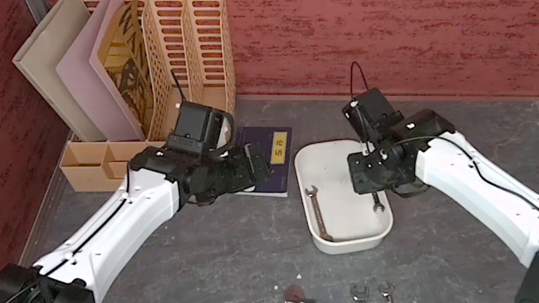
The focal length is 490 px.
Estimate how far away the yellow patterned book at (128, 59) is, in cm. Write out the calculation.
Edge pixels: (123, 4), (132, 114)
Real span ≈ 22.6 cm
Span in the image = √((132 - 123)² + (114 - 4)²) = 110 px
Depth = focal length × real span / span in the image = 490 × 22.6 / 110 = 100.7 cm
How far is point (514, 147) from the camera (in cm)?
114.5
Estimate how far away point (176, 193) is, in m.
0.601
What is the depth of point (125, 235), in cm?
51.9
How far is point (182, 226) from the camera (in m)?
1.006
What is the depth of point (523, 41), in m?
1.142
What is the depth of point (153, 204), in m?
0.562
